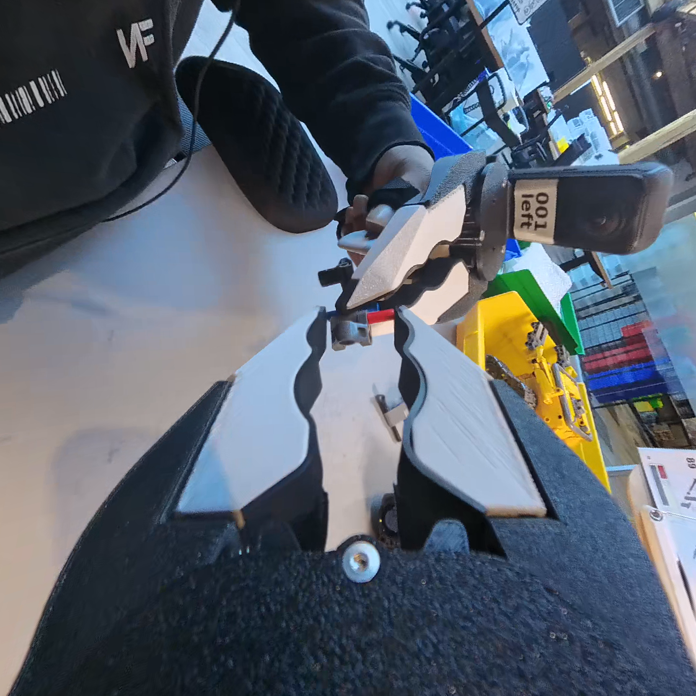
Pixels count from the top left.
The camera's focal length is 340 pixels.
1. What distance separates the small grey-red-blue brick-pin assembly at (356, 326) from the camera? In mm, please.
Maybe 142 millimetres.
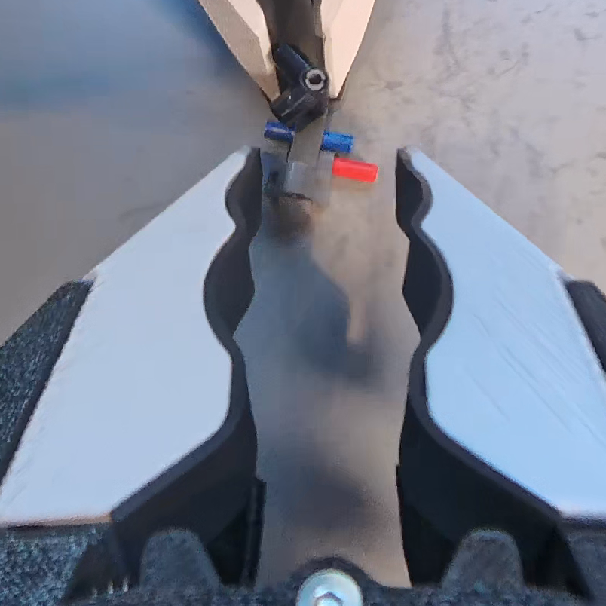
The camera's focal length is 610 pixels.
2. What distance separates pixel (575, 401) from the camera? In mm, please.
Maybe 75 millimetres.
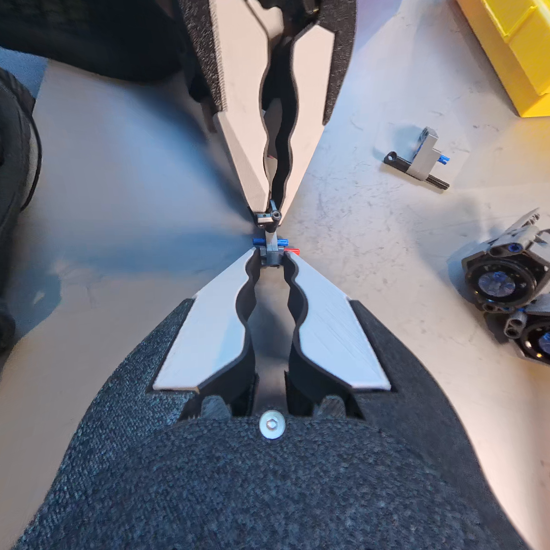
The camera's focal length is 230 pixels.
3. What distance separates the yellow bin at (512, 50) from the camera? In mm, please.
Maybe 198 millimetres.
